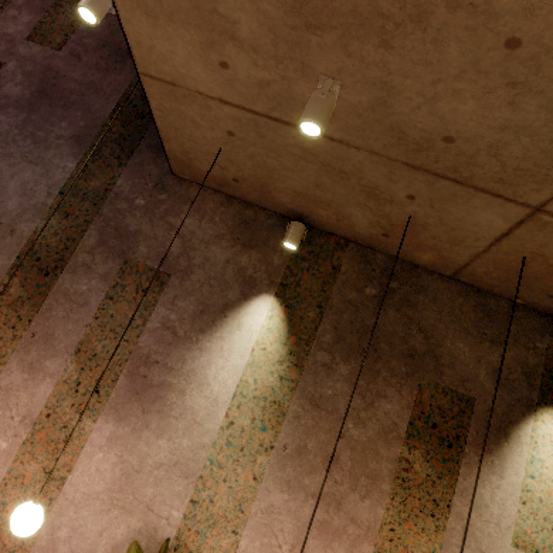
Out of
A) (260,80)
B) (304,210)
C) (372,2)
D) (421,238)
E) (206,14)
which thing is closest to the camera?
(372,2)

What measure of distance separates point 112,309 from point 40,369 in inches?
31.6

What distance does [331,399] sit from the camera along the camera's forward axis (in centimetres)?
411

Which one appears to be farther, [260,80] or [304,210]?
[304,210]

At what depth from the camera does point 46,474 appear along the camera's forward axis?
151 inches

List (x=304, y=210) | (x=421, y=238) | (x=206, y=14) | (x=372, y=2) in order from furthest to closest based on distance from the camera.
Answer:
(x=304, y=210) → (x=421, y=238) → (x=206, y=14) → (x=372, y=2)

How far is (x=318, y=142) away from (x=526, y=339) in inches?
109

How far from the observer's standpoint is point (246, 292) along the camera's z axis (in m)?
4.38

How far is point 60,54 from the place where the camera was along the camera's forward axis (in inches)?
204

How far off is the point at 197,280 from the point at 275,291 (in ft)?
2.51

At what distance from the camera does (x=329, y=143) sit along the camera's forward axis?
10.6 ft

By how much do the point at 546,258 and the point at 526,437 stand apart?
1608mm

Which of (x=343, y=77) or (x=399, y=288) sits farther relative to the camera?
(x=399, y=288)

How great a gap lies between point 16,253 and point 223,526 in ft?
10.4

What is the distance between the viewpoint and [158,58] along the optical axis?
3.06m

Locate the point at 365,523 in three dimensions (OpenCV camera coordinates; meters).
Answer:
(0.71, 1.98, 3.84)

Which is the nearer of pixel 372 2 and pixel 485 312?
pixel 372 2

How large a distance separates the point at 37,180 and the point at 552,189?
15.2ft

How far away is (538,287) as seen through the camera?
4003 millimetres

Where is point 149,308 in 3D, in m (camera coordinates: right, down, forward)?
(-1.21, 0.29, 4.29)

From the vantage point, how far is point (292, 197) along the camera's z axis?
13.7 ft

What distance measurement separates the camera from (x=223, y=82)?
9.98 ft

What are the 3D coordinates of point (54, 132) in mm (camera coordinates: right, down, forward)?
(-2460, -1607, 4844)
